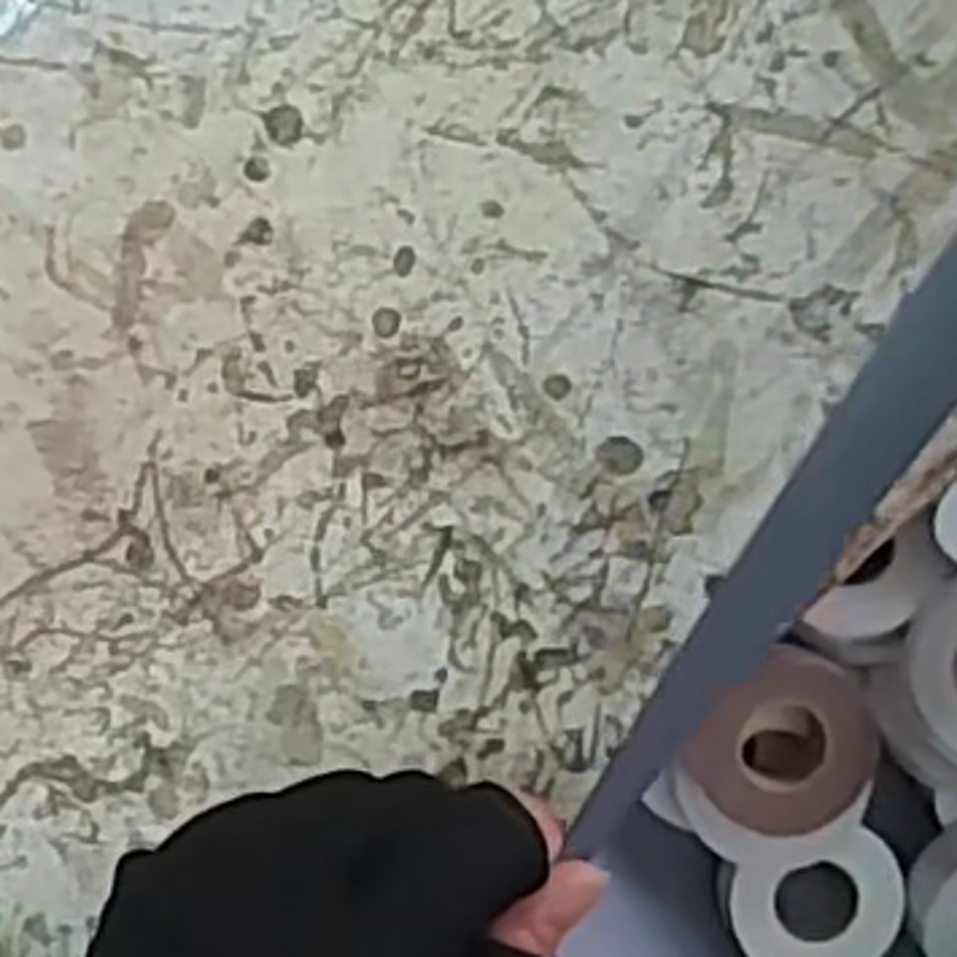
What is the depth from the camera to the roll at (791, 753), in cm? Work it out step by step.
Edges: (844, 668), (725, 826)
Real size across the line of sight: about 8.9 cm
Size in the image = sqrt((844 - 725)^2 + (826 - 668)^2) = 198 px
Focal length: about 1530 px
Depth = focal length * real size / size in the image = 1530 * 8.9 / 198 = 68.8 cm
